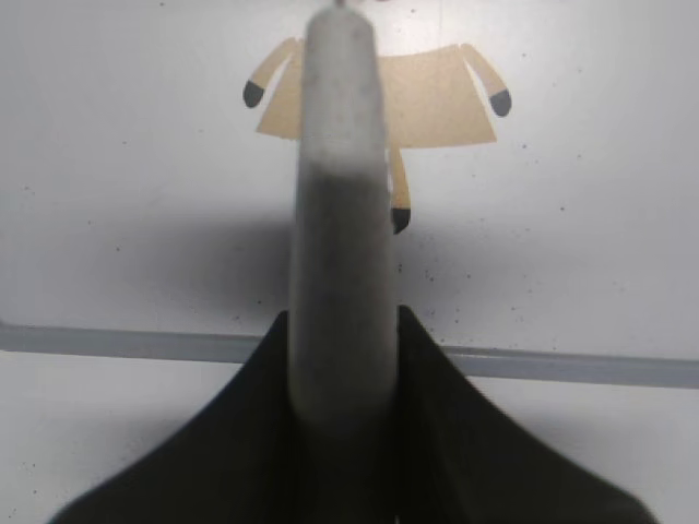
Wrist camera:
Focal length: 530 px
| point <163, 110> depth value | 14.4 centimetres |
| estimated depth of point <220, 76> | 14.1 centimetres |
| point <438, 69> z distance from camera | 13.5 centimetres |
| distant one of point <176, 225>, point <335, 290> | point <176, 225> |
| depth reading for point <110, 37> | 14.2 centimetres |
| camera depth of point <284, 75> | 13.9 centimetres |
